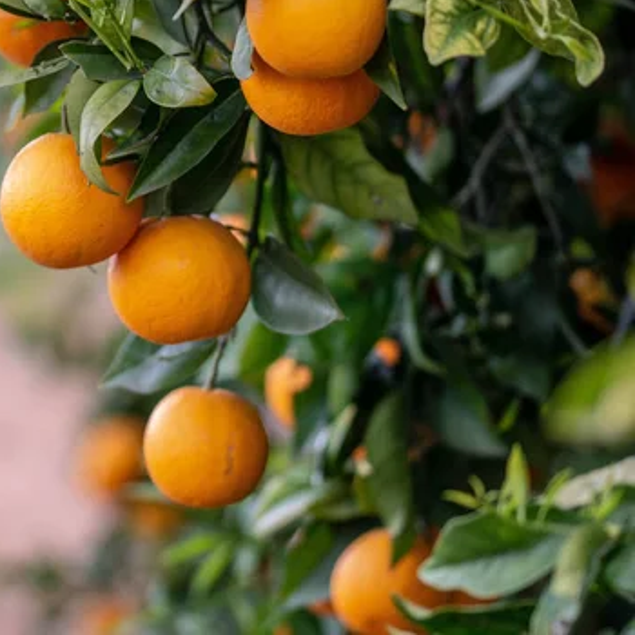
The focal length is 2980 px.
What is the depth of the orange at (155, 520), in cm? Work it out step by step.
Edges: (129, 517), (182, 521)
Real size ≈ 5.7 cm
Apparent size = sqrt((182 - 129)^2 + (521 - 517)^2) = 53 px
Distance = focal length * real size / apparent size = 2980 * 5.7 / 53 = 320.5 cm
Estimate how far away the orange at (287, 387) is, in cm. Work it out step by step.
Edges: (305, 364), (280, 424)
Real size ≈ 4.0 cm
Apparent size = sqrt((305 - 280)^2 + (424 - 364)^2) = 65 px
Distance = focal length * real size / apparent size = 2980 * 4.0 / 65 = 183.4 cm
